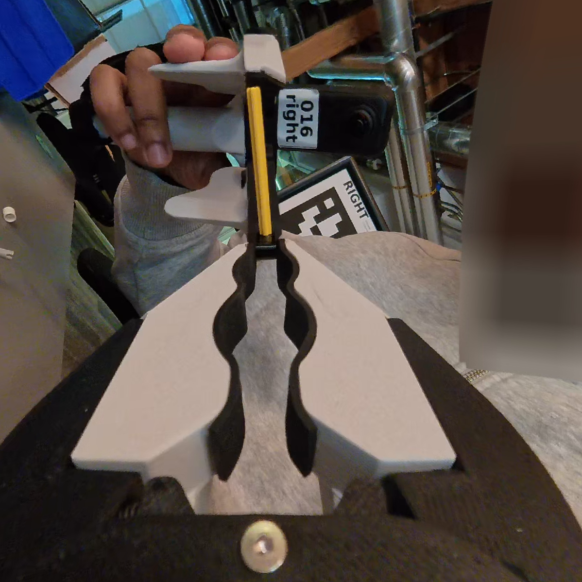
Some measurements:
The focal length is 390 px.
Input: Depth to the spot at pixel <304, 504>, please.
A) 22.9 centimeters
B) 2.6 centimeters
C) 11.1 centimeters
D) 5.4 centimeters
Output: A
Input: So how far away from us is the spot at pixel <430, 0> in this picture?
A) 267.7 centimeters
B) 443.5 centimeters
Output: A
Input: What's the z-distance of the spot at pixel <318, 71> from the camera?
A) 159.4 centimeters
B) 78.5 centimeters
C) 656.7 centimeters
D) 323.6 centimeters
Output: D
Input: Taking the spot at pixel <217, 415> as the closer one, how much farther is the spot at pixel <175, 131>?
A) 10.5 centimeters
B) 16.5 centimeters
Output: B
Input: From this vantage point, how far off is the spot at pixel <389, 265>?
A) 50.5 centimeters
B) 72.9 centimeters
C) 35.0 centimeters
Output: C
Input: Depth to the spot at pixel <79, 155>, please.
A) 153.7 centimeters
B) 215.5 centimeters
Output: B
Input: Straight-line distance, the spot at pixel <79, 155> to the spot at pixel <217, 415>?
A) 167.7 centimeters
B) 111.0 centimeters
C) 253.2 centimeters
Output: C
